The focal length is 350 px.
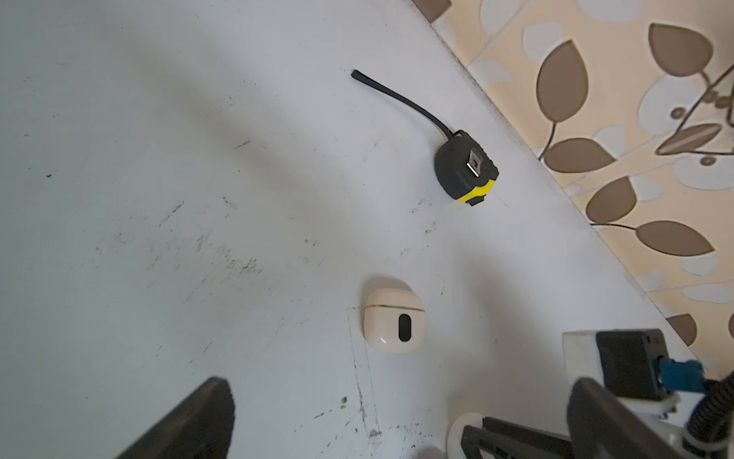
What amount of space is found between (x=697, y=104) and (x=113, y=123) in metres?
0.622

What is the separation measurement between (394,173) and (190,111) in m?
0.178

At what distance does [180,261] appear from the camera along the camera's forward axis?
0.223 metres

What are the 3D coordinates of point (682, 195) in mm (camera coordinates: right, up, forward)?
(492, 49, 483)

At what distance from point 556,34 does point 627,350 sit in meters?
0.412

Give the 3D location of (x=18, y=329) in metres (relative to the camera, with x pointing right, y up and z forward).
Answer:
(-0.160, -0.042, 0.182)

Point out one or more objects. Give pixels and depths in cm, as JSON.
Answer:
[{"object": "tape measure", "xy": [468, 167], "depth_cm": 35.7}]

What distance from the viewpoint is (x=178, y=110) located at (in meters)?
0.247

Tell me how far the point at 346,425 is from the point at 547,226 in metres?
0.382

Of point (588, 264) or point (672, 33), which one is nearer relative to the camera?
point (672, 33)

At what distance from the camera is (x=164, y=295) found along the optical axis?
0.702 ft

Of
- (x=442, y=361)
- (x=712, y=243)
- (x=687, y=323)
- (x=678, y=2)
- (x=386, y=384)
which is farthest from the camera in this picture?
(x=687, y=323)

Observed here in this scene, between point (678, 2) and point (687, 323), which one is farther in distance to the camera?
point (687, 323)

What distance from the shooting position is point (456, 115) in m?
0.436

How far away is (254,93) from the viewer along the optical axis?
282mm

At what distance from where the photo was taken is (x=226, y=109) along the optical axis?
0.266 metres

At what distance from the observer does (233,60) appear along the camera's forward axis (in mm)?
281

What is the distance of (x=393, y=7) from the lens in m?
0.431
